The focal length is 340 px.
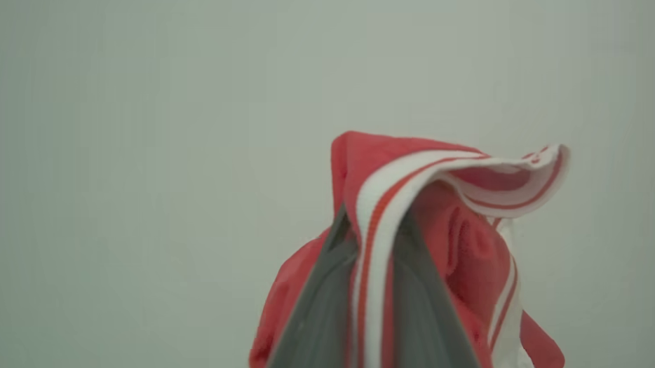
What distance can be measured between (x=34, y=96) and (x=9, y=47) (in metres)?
0.060

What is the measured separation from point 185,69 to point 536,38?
44.2 cm

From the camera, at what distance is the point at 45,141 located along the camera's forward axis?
13.59 inches

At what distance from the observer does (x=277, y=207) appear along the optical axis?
379mm

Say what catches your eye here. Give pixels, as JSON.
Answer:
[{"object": "red garment", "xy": [473, 251]}]

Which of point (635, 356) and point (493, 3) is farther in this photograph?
point (635, 356)

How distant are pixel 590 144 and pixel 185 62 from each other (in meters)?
0.532

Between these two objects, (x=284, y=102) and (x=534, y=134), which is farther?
(x=534, y=134)

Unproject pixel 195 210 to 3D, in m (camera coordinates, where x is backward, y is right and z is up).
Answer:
(-0.368, -0.137, -0.028)

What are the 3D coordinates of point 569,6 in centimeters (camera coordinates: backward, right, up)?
(-42.5, 33.2, 24.6)

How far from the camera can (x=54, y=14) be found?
1.229 feet

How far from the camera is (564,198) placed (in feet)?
1.406

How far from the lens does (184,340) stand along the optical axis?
0.373 metres

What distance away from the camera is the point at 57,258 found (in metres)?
0.352

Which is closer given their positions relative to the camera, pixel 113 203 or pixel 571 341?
pixel 113 203

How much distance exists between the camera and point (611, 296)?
1.473 ft

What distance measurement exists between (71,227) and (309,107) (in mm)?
266

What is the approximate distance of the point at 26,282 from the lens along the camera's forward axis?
35.0 cm
